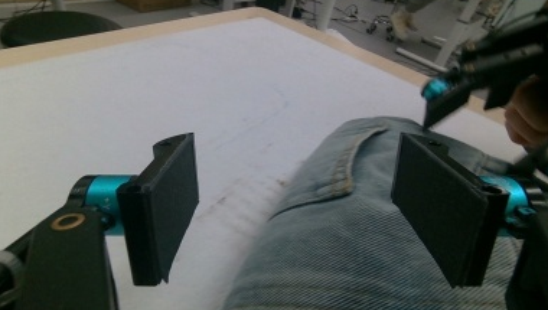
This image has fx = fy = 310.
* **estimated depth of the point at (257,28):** 20 inches
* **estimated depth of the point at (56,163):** 8 inches
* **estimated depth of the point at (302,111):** 13 inches
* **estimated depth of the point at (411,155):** 4 inches
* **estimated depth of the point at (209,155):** 10 inches
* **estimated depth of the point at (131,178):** 3 inches
